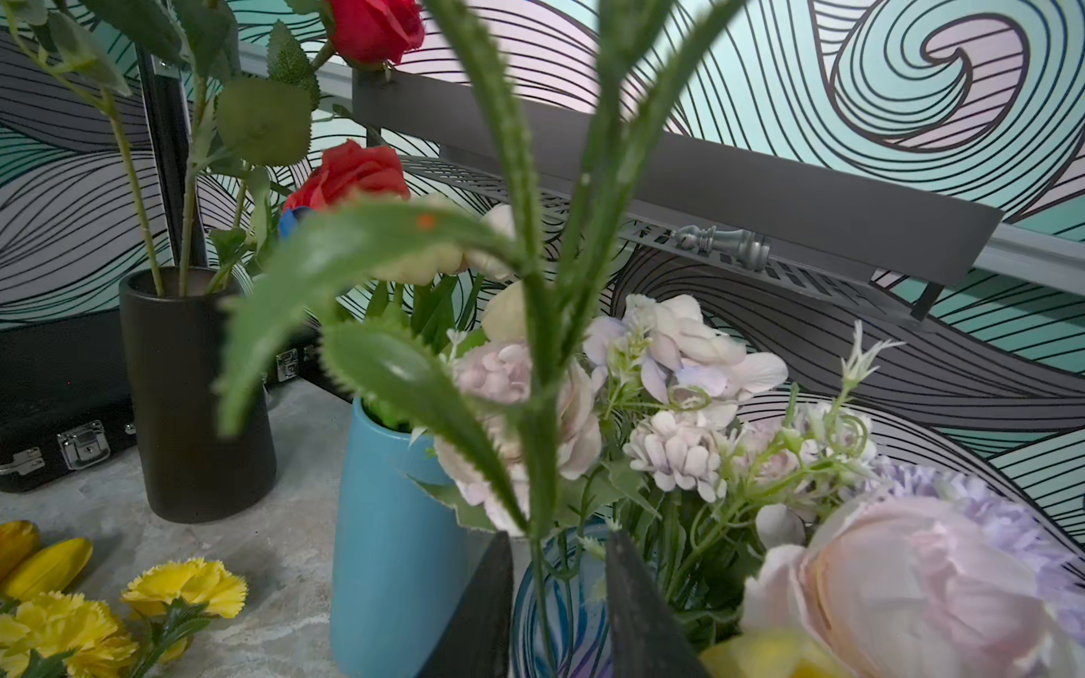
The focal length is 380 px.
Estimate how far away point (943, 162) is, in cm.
29.1
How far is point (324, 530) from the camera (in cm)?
38.5
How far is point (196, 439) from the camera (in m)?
0.33
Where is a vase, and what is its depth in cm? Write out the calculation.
Position in the image: (401, 573)
Edge pixels: (336, 536), (467, 547)
Span in pixels = √((467 - 336)² + (547 - 536)²) = 131 px
True span ≈ 9.1 cm
Depth = focal length · true span / span in pixels = 380 · 9.1 / 131 = 26.4 cm
